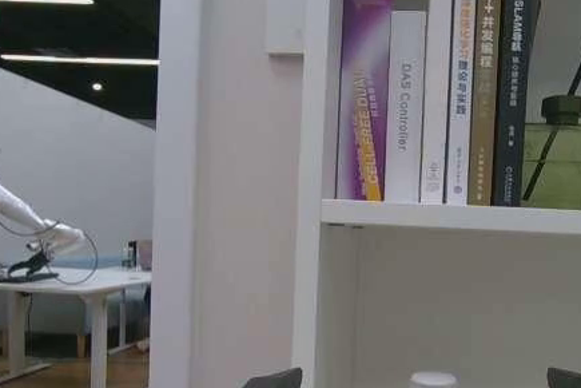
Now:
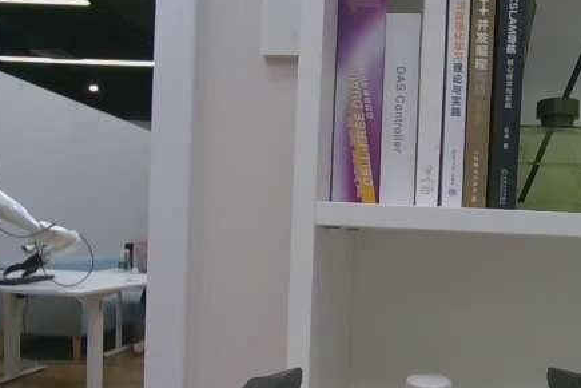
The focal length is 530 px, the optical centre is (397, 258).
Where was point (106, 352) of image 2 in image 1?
[110, 350]
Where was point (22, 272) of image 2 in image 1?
[26, 270]
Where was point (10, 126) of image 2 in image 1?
[14, 125]
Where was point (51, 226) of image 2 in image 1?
[55, 225]
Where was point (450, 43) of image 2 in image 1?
[455, 41]
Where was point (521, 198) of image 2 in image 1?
[526, 196]
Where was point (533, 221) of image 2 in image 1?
[538, 219]
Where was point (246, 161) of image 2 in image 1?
[250, 159]
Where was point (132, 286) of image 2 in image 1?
[136, 285]
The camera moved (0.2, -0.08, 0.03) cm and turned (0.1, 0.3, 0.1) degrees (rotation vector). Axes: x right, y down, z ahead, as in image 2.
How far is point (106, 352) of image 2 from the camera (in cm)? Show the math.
Same point in image 1: (110, 350)
Lens distortion: small
Corrected for the turn = (110, 350) rotated by (-0.1, -0.3, -0.1) degrees = (106, 352)
Parallax in x = 106 − 106 = 0 px, too small to triangulate
Depth by eye ≈ 399.0 cm
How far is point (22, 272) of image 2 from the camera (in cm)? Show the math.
Same point in image 1: (26, 270)
Lens distortion: small
Corrected for the turn = (26, 270) rotated by (-0.1, -0.3, -0.1) degrees = (22, 272)
Parallax in x = 22 − 22 = 0 px, too small to triangulate
Depth by eye ≈ 262.1 cm
